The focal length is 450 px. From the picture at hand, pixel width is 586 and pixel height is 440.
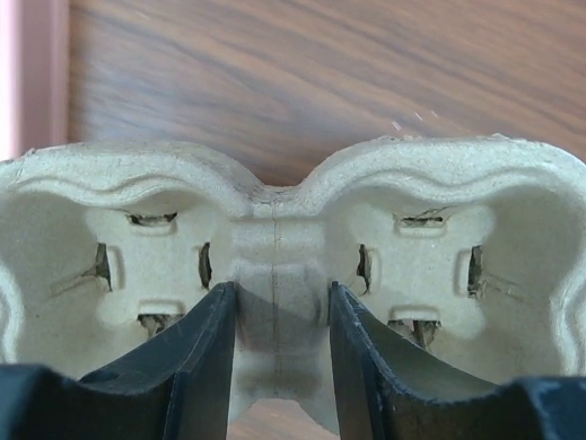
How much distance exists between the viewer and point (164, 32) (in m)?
0.235

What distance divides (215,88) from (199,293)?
114 mm

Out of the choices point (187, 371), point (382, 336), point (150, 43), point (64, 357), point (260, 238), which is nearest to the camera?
point (187, 371)

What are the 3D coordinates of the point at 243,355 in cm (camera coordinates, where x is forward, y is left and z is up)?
(14.9, 1.7, -4.6)

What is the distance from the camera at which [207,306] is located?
0.119m

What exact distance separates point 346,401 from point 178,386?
50 millimetres

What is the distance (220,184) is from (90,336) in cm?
9.3

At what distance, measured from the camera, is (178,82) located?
9.36 inches

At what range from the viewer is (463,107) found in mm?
245

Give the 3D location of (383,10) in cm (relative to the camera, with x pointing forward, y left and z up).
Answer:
(23.9, -4.8, 11.1)

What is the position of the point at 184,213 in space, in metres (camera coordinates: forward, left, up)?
(0.171, 0.042, 0.002)

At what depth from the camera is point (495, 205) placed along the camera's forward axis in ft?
0.537

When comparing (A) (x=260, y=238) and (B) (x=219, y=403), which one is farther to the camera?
(A) (x=260, y=238)

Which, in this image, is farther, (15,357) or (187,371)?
(15,357)

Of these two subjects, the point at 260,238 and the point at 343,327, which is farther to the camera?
the point at 260,238

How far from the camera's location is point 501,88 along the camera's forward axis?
0.803ft

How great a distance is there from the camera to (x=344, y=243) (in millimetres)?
167

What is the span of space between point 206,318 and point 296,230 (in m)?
0.044

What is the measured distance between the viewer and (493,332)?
0.572ft

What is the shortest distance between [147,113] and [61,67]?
0.162ft

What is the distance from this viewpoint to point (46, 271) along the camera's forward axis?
0.163m

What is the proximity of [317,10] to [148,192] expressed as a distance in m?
0.153

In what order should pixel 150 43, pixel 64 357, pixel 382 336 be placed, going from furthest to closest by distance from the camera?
pixel 150 43, pixel 64 357, pixel 382 336
